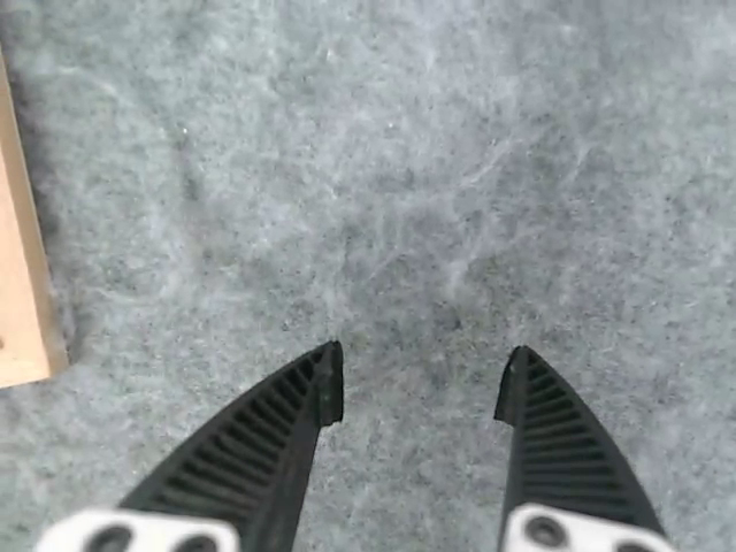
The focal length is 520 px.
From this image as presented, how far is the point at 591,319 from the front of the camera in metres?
0.15

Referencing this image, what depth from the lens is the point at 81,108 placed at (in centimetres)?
14.2

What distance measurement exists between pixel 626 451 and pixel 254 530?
4.82 inches

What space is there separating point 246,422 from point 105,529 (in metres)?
0.03

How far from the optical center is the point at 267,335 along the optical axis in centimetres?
14.7

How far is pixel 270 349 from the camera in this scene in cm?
14.7

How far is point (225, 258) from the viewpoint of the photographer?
14.5 cm

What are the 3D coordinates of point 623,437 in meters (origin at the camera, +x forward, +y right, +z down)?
(0.154, 0.077, 0.049)

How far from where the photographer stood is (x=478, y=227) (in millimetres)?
148

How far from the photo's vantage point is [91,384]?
0.14m

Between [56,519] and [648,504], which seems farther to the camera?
[56,519]

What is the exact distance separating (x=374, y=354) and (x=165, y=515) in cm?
7.9

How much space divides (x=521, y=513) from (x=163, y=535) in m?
0.05

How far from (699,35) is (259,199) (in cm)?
13.4

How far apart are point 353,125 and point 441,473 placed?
0.10 meters

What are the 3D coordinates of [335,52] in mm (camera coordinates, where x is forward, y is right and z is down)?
(144, -7, -60)

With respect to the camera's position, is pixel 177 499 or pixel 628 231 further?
pixel 628 231

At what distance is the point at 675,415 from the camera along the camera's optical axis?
0.15m

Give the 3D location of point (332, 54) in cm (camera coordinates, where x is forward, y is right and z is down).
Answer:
(14.4, -0.8, -5.9)

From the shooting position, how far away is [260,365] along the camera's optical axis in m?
0.15
